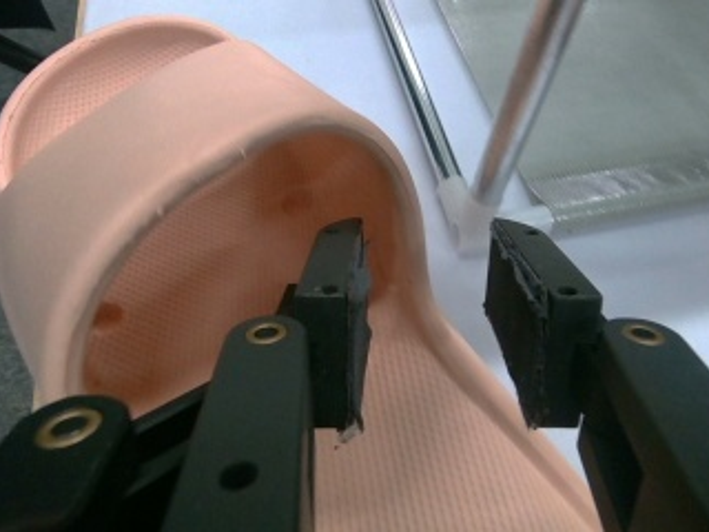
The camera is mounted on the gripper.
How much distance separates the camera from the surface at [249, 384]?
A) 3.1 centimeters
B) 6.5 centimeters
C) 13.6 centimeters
B) 6.5 centimeters
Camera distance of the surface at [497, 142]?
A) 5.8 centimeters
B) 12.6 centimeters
B) 12.6 centimeters
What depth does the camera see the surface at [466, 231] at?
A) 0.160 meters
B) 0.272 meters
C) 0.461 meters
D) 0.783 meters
A) 0.160 meters
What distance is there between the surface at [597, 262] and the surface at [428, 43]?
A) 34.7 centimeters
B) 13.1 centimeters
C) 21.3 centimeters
B) 13.1 centimeters
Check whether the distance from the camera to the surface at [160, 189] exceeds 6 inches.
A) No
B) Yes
A) No
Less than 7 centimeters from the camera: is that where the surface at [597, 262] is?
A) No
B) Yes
A) No
